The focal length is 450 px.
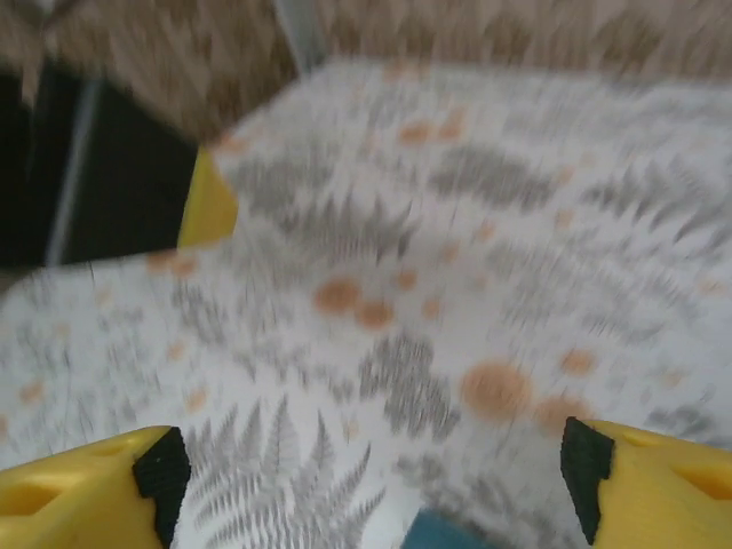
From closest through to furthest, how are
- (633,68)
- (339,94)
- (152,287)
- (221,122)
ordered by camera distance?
(152,287)
(633,68)
(339,94)
(221,122)

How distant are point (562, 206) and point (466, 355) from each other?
0.162 meters

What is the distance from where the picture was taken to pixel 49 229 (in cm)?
12.3

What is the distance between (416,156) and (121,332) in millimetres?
336

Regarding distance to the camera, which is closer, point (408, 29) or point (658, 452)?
point (658, 452)

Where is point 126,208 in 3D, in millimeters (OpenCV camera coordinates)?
(-71, -19, 130)

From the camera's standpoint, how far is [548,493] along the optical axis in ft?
0.757

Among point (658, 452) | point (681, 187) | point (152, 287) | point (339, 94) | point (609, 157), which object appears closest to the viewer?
point (658, 452)

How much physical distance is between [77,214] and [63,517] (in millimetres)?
89

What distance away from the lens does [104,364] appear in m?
0.379

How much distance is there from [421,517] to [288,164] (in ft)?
1.369

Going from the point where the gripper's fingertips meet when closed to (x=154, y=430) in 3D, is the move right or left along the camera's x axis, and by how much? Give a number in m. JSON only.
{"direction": "left", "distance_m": 0.043}

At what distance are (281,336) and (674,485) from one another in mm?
309

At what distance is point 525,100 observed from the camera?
497 millimetres

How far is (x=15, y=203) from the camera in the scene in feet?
0.394

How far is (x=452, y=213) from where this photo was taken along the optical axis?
0.398 m

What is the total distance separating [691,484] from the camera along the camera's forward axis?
0.068 meters

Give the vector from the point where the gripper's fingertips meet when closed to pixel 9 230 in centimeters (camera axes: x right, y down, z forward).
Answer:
(-9.9, -4.7, 2.7)

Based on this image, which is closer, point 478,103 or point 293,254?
point 293,254

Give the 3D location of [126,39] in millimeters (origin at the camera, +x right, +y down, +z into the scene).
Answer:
(-318, -307, 578)

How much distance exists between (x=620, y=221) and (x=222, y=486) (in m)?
0.341

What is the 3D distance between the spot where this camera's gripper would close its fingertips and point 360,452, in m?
0.193

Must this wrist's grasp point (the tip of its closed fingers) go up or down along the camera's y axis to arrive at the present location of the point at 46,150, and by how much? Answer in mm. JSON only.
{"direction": "up", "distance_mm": 69}

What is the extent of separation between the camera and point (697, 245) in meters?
0.310

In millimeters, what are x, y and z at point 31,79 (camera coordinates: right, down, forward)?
(-396, -228, 518)

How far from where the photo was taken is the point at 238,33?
0.690 m

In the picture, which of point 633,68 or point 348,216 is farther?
point 633,68
